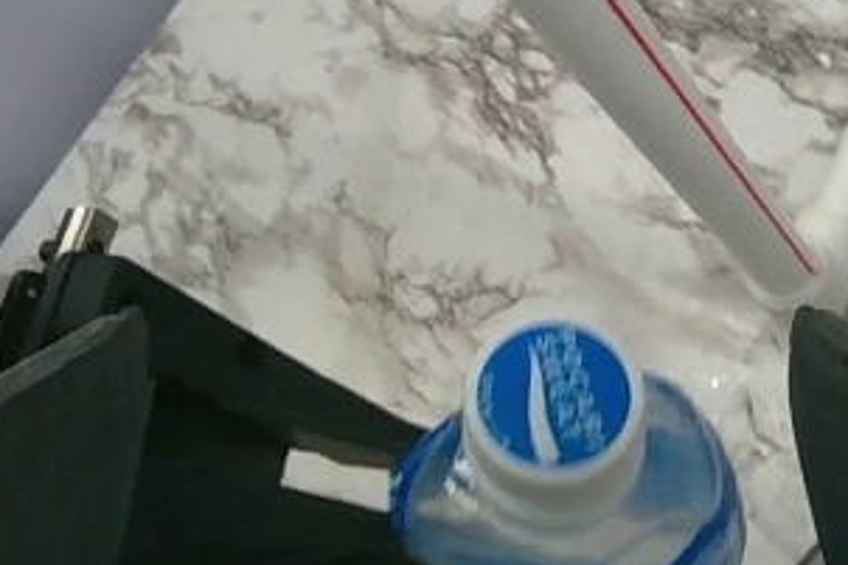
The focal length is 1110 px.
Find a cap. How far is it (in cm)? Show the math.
Location: (551, 411)
Opposite edges: (553, 319), (553, 515)
Apparent size = 515 − 319 = 196 px
Actual size ≈ 3.2 cm
Depth = focal length × actual size ÷ apparent size = 1110 × 3.2 ÷ 196 = 18.1 cm
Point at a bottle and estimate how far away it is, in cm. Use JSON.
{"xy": [577, 496], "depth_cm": 17.6}
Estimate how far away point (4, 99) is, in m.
0.775
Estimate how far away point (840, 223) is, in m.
0.451
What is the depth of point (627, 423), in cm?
17.4
